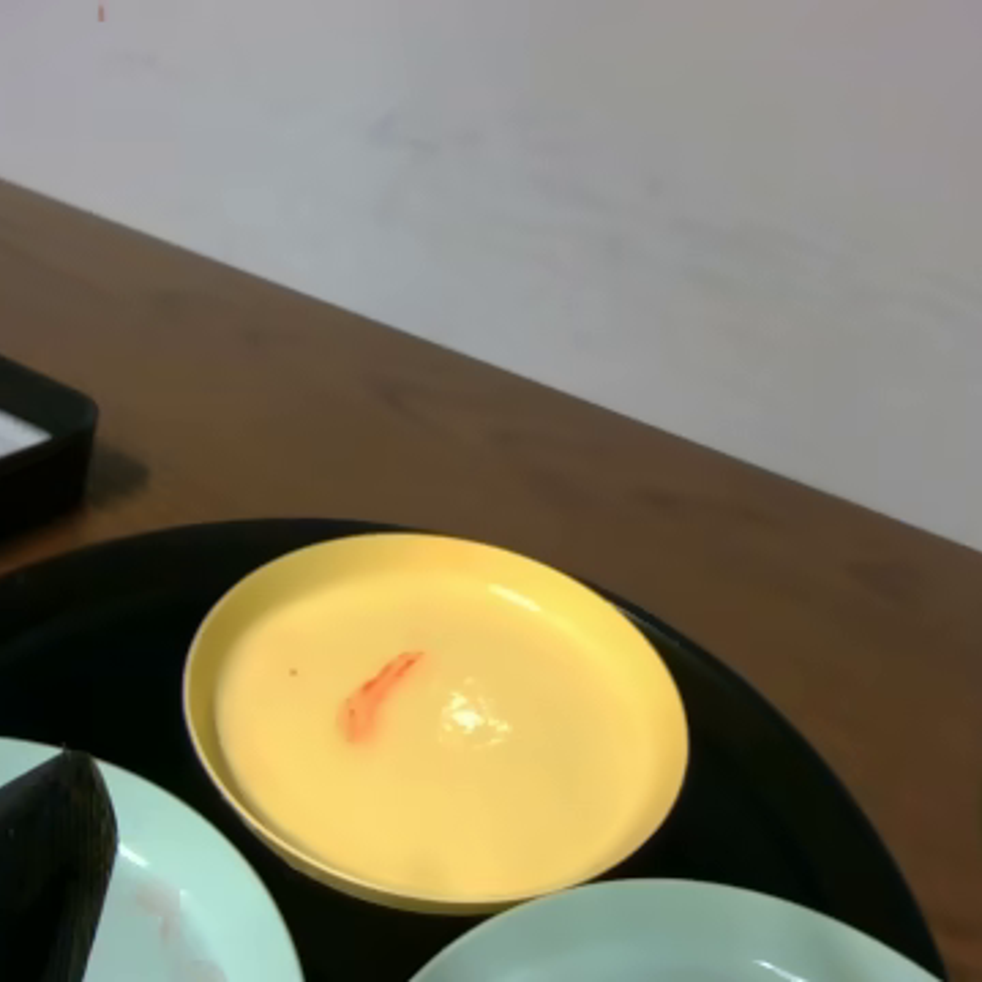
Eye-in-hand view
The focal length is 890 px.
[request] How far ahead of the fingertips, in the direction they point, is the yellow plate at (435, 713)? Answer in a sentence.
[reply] Depth-wise, along the approach, the yellow plate at (435, 713) lies in front of the fingers by 19.9 centimetres.
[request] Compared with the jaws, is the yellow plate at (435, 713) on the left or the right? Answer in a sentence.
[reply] With the gripper as reference, the yellow plate at (435, 713) sits to the left.
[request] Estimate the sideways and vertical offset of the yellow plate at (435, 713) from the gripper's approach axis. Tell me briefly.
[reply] Shift 3.4 centimetres to the left and 14.7 centimetres down.
